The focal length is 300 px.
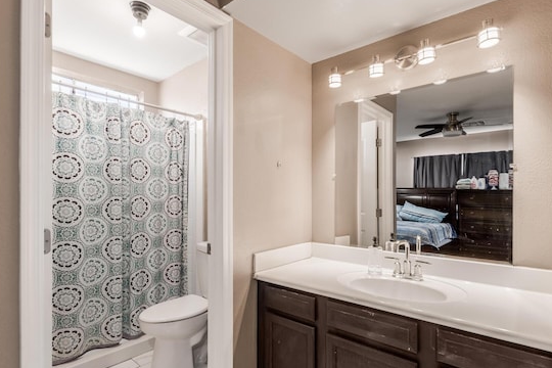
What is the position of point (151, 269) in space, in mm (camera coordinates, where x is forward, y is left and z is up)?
(2573, 1078, -746)

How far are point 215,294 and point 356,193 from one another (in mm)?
1119

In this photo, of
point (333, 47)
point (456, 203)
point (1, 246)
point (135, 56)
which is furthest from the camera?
point (135, 56)

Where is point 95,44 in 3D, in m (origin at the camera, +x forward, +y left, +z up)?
(2.55, 1.50, 1.16)

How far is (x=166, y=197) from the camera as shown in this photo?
2.69 metres

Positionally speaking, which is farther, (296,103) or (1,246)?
(296,103)

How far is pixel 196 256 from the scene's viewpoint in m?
2.76

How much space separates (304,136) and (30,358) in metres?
1.83

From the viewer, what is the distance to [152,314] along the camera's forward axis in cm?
205

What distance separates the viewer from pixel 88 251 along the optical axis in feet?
7.29

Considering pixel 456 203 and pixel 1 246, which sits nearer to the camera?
pixel 1 246

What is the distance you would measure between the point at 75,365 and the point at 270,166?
6.37ft

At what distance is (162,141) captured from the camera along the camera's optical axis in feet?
8.84

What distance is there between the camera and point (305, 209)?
2164 mm

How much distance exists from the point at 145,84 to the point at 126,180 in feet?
4.20

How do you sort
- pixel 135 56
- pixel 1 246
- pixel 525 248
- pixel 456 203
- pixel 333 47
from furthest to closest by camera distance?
1. pixel 135 56
2. pixel 333 47
3. pixel 456 203
4. pixel 525 248
5. pixel 1 246

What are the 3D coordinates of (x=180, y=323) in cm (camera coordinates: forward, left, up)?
(196, 64, -94)

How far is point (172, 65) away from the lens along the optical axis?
2.93 meters

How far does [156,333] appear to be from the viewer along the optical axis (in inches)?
76.4

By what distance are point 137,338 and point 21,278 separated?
178cm

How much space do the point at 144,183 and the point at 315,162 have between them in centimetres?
148

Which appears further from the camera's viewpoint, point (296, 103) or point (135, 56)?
point (135, 56)

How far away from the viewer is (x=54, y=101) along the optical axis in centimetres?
213
